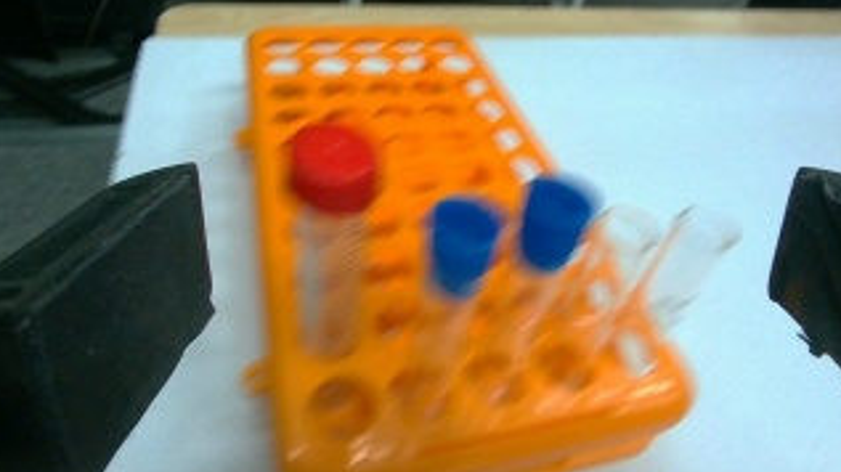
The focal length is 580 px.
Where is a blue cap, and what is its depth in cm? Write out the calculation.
Pixel: (465, 221)
Opposite edges: (466, 200), (466, 295)
Span in pixels = 295 - 200 = 95 px
True span ≈ 2.2 cm
Depth = focal length · true span / span in pixels = 580 · 2.2 / 95 = 13.4 cm
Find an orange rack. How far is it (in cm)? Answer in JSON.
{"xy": [401, 83], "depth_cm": 28.9}
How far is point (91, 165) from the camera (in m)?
1.189
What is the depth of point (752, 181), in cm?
34.7
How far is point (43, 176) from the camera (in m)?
1.144
